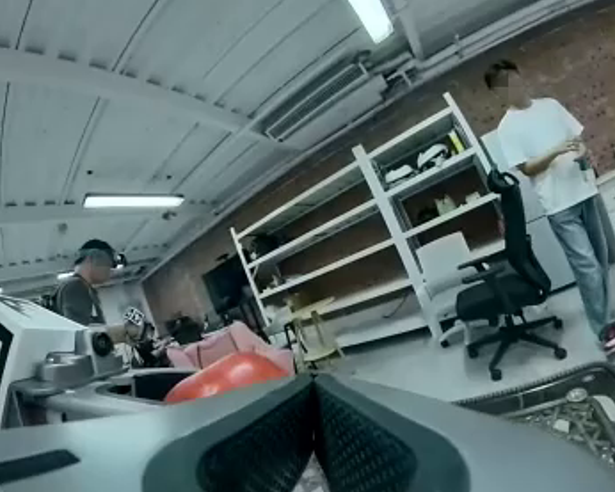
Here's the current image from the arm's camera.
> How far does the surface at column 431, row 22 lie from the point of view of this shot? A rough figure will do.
Approximately 2.2 m.
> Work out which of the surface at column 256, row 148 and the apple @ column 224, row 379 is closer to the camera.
The apple @ column 224, row 379 is closer to the camera.
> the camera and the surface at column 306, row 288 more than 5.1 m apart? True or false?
false
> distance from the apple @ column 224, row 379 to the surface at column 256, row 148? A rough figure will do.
Best guess: 3.7 m.
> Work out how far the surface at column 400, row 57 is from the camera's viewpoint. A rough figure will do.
Somewhere near 2.4 m.
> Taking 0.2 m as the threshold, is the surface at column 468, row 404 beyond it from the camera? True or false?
true
